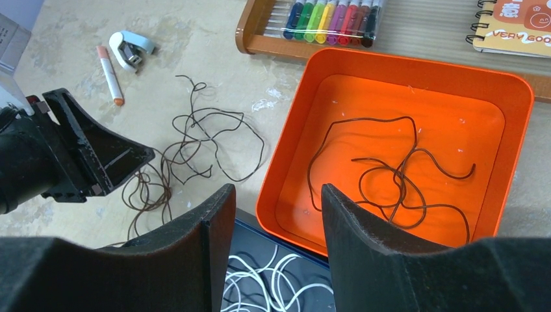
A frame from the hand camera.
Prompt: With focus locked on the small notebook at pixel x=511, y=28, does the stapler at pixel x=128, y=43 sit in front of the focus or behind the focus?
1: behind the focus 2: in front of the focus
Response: 1

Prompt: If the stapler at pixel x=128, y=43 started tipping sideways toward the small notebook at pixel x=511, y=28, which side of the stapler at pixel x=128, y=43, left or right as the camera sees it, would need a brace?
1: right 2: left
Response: 1

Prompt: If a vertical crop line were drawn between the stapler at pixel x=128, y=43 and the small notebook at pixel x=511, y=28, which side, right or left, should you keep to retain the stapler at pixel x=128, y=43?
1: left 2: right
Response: 1

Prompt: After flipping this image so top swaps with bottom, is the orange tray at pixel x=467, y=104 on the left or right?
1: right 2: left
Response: 1

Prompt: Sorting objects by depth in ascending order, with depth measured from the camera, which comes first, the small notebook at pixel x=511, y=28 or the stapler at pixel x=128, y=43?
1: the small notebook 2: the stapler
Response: 1

